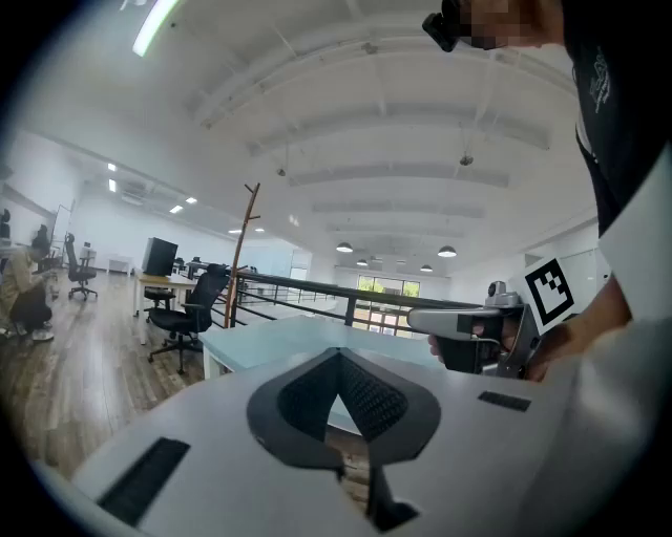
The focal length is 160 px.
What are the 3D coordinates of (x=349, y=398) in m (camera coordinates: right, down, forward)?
(0.008, 0.083, 0.086)

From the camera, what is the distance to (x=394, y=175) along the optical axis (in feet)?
10.365

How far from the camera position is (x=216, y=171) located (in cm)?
240.0

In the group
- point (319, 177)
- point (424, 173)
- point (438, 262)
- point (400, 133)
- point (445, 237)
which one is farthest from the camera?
point (438, 262)

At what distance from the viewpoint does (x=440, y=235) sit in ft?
14.792

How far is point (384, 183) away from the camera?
3.521m

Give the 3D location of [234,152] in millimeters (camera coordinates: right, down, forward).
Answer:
(-2105, -2426, 2492)

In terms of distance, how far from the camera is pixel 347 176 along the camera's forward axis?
11.397 ft

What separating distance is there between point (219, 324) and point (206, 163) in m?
2.922

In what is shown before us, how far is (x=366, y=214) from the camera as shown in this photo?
4.762 metres

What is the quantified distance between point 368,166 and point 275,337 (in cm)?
376.4

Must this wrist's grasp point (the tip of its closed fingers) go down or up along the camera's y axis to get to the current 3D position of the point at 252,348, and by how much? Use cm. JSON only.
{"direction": "down", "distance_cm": 25.5}

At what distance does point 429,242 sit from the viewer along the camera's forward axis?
5105mm

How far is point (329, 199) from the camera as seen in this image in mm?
4596

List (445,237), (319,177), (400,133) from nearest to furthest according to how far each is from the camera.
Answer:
(400,133) < (319,177) < (445,237)

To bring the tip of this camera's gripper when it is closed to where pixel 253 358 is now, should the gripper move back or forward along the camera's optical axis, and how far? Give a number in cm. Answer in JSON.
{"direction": "forward", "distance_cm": 36.5}

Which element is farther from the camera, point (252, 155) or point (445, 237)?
point (445, 237)

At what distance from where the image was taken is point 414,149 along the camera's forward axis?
8.059 ft

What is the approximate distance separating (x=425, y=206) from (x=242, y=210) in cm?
472.0

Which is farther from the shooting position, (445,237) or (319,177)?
(445,237)

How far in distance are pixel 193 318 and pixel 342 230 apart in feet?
16.761

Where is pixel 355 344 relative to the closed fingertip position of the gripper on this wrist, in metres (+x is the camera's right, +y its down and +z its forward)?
(0.089, 0.337, 0.669)

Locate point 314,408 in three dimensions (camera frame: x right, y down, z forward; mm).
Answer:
(-13, 79, 72)

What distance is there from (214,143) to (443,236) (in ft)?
20.970

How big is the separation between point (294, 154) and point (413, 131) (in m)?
2.385

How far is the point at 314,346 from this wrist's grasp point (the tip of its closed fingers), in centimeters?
65.6

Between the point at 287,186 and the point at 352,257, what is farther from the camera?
the point at 352,257
